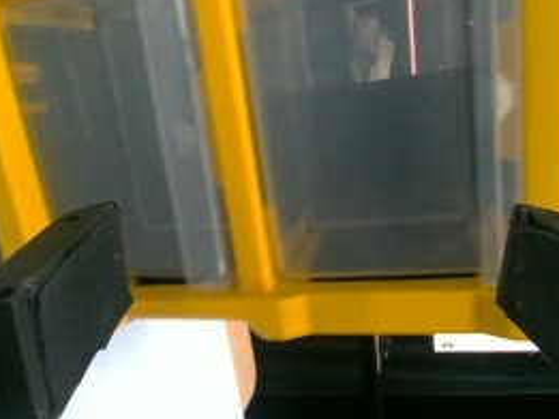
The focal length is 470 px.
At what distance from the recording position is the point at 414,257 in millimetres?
154

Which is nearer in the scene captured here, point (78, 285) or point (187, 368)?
point (78, 285)

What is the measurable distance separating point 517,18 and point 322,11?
0.178ft

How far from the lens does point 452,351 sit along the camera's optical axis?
125.6cm

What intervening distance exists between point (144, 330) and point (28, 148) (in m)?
0.150

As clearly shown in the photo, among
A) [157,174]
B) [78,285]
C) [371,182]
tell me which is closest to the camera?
[78,285]

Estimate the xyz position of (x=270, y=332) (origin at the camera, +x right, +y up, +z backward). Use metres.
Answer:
(-0.003, -0.044, -0.165)

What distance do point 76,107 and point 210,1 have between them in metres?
0.070

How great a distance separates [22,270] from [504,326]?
134mm

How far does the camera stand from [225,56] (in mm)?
149

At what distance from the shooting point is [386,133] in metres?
0.146

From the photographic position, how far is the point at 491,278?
14.7 cm

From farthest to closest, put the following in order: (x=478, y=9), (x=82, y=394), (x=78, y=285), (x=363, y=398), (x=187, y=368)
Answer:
(x=363, y=398), (x=187, y=368), (x=82, y=394), (x=478, y=9), (x=78, y=285)

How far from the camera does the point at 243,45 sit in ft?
0.491

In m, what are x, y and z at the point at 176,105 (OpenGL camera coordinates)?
(-0.034, 0.034, -0.152)

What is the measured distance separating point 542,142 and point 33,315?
0.135 meters

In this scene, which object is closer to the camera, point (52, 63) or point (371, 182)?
point (371, 182)

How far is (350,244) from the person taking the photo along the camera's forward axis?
160 mm

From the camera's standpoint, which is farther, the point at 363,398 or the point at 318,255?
the point at 363,398

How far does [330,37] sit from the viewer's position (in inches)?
5.61

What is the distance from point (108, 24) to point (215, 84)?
4.8 centimetres

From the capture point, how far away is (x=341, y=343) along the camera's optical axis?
3.847 ft

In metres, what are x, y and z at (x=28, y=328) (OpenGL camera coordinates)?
(-0.037, -0.017, -0.067)
